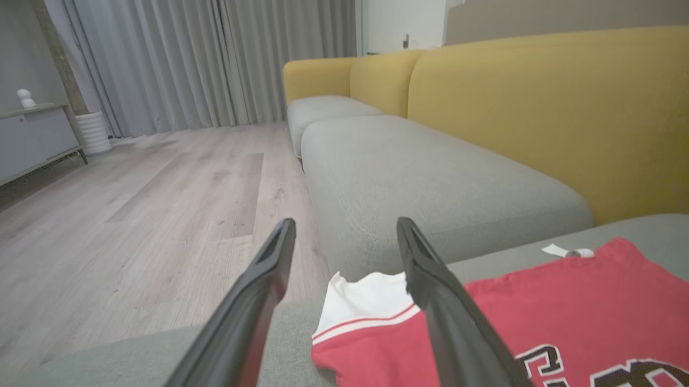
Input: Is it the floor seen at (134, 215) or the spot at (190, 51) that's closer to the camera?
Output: The closer one is the floor seen at (134, 215).
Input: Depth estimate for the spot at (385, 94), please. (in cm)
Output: Its depth is about 168.3 centimetres.
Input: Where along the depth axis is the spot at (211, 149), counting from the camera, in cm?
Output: It's about 232.9 centimetres away.
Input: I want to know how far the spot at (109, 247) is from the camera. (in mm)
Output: Maybe 1047 millimetres.
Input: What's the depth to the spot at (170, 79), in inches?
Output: Close to 115.5 inches.
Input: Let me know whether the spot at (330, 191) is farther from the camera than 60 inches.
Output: No
